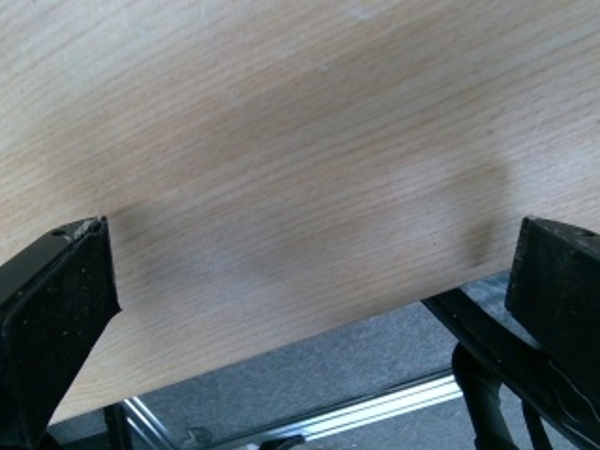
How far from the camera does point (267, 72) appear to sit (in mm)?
85

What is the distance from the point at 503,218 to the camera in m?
0.10

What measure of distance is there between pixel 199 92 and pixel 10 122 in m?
0.04

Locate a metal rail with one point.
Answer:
(359, 417)

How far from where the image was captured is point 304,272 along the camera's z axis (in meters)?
0.11

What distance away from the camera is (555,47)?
0.280ft

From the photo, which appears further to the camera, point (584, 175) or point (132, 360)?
point (132, 360)

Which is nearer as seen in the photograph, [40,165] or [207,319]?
[40,165]

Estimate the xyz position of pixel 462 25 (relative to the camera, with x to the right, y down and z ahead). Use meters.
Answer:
(0.032, -0.039, 0.083)

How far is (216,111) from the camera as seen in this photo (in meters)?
0.09

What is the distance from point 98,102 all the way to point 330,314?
0.08m

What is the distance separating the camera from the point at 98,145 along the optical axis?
0.09 m

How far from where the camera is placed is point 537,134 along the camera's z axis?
0.307 ft

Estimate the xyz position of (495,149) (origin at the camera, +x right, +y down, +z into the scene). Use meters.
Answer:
(0.044, -0.017, 0.095)

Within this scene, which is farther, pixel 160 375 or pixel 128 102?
pixel 160 375

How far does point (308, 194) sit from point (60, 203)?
0.06 metres

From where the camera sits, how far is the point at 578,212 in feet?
0.34

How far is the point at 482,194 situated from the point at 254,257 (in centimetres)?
5.8
